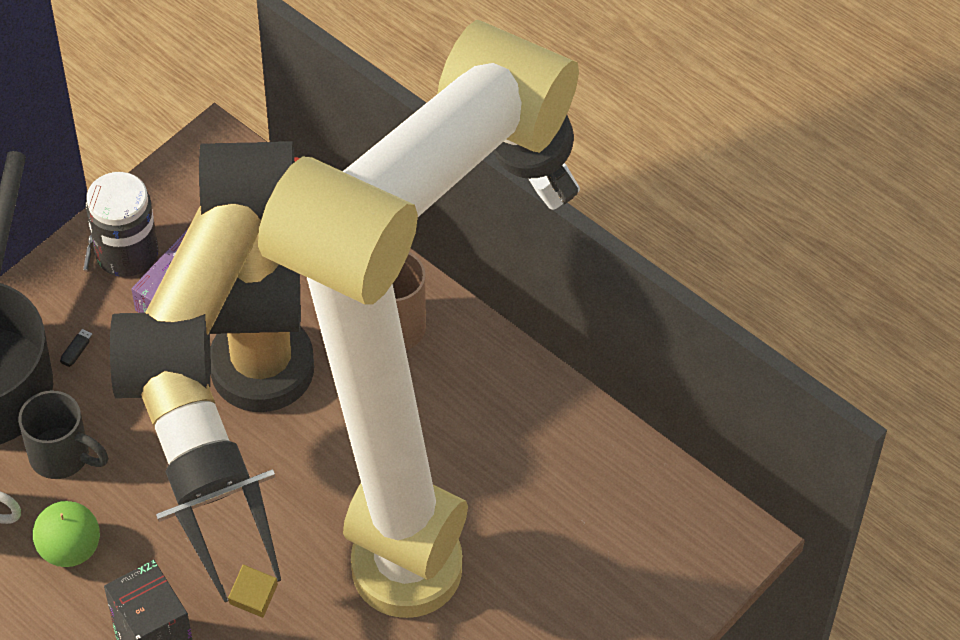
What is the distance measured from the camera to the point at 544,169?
2476 millimetres

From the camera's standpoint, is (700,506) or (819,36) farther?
(819,36)

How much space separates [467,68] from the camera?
231.3cm

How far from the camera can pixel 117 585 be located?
2621mm

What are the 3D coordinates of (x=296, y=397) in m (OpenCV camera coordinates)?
(-0.210, 0.089, 2.893)

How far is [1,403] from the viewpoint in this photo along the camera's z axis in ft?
9.183

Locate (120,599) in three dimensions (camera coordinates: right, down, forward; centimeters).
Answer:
(-37.2, 28.9, 261.2)

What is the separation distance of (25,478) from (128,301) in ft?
0.856

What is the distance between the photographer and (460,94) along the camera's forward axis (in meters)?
2.254

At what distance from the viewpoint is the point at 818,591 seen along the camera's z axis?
307.7cm

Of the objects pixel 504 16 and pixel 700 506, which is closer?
pixel 700 506

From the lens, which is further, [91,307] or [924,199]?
[924,199]

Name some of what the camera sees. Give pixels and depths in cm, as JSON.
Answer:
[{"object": "mug", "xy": [57, 436], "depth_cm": 286.6}, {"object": "block", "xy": [253, 591], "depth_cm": 261.1}]

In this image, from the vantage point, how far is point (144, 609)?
102.60 inches

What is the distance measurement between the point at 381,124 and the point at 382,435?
30.25 inches

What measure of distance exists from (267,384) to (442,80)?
2.151 ft

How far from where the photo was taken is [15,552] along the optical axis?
2.787m

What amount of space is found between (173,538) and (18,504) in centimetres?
17.5
